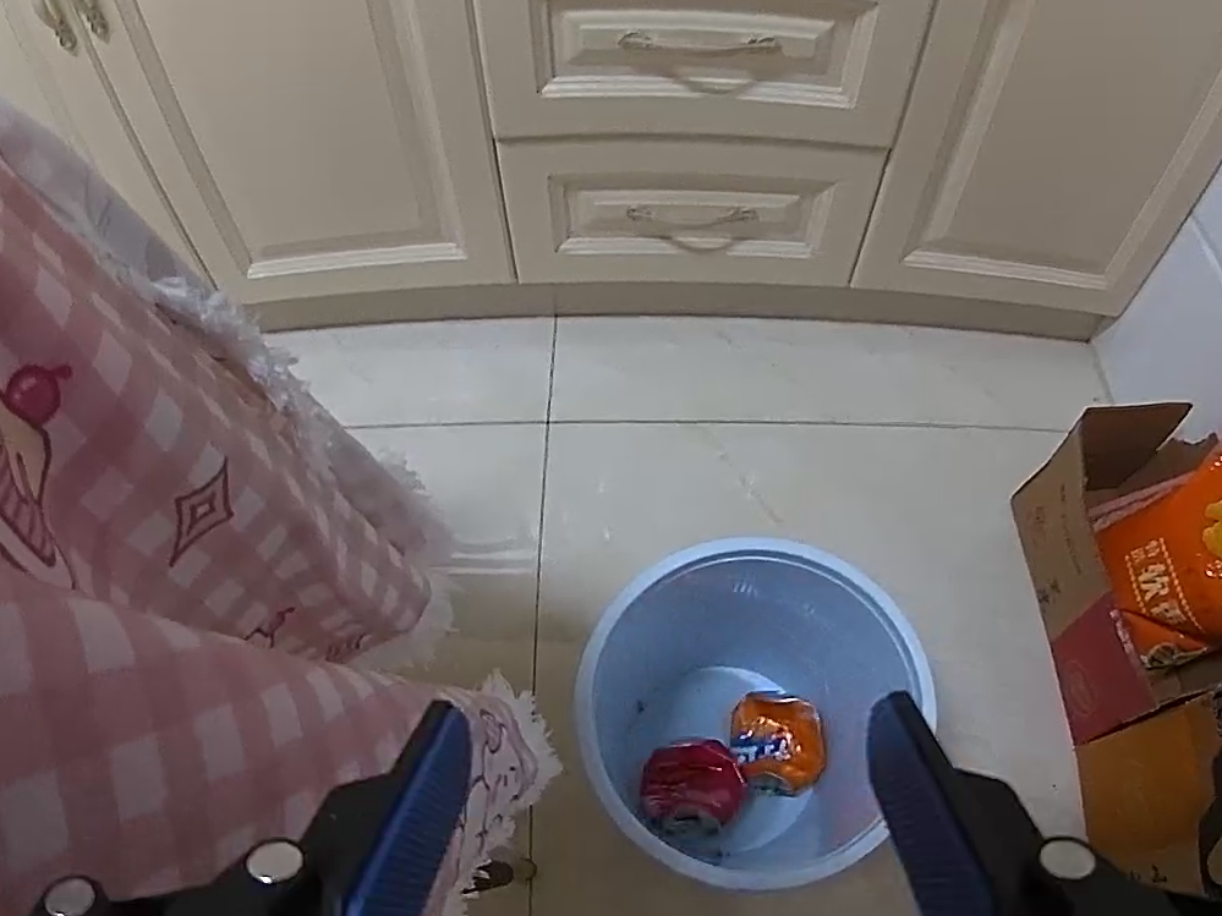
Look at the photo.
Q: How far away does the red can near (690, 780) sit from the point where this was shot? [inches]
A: 26.2 inches.
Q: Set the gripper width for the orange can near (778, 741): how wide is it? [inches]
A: 3.6 inches.
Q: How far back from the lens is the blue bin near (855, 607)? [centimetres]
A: 54.8 centimetres.
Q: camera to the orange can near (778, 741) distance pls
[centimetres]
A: 69.4 centimetres.
